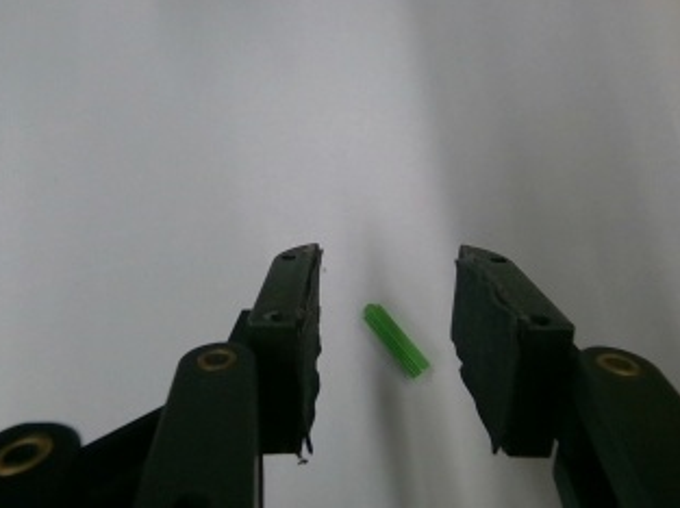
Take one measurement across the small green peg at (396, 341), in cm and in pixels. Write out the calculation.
Actual span: about 2.6 cm
Edge pixels: (368, 304), (421, 373)
Span in pixels = sqrt((421 - 368)^2 + (373 - 304)^2) = 87 px
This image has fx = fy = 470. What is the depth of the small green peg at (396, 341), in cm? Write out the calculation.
Distance from the camera = focal length * actual span / span in pixels = 470 * 2.6 / 87 = 14.0 cm
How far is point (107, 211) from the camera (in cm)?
16.0
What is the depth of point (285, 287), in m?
0.085
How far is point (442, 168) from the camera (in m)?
0.160
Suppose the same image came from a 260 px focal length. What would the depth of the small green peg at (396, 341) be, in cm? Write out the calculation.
Distance from the camera = focal length * actual span / span in pixels = 260 * 2.6 / 87 = 7.8 cm
